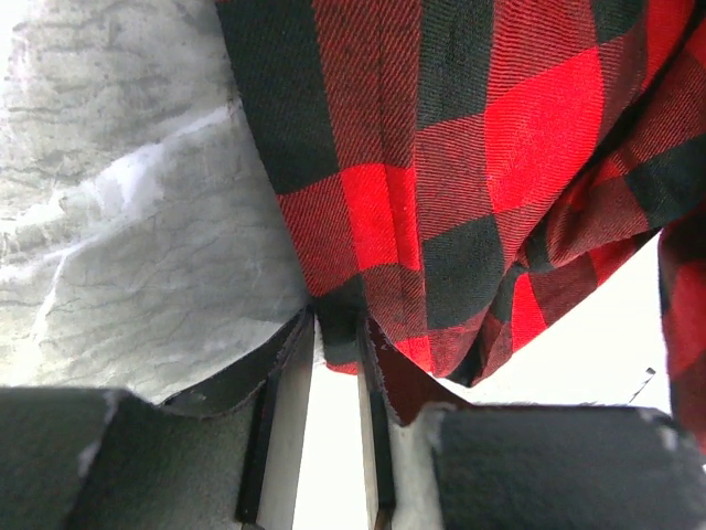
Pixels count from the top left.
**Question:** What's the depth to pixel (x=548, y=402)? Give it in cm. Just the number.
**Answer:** 42

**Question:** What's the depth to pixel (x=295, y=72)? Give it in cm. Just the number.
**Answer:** 9

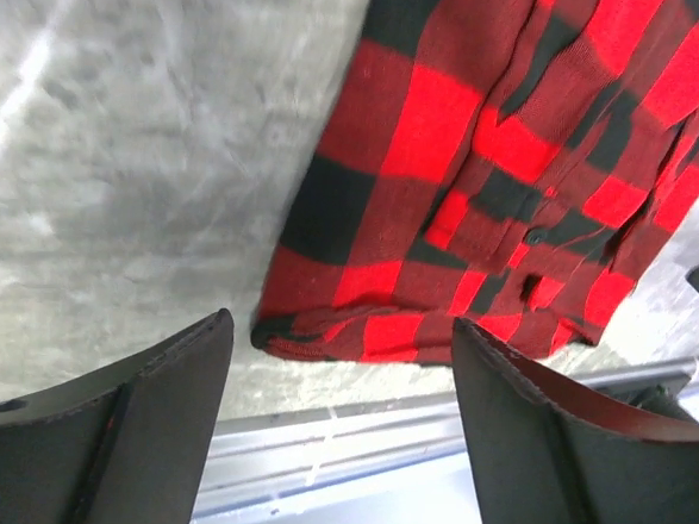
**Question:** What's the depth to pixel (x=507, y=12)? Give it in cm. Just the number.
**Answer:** 16

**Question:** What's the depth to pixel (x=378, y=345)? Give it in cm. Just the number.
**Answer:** 23

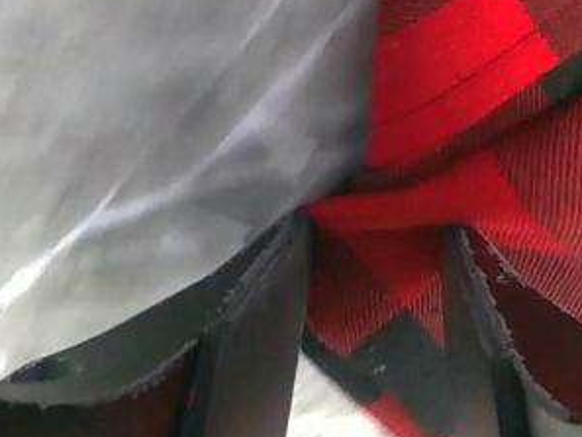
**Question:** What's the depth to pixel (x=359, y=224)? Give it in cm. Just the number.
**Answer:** 14

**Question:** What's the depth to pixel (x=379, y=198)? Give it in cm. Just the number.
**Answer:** 14

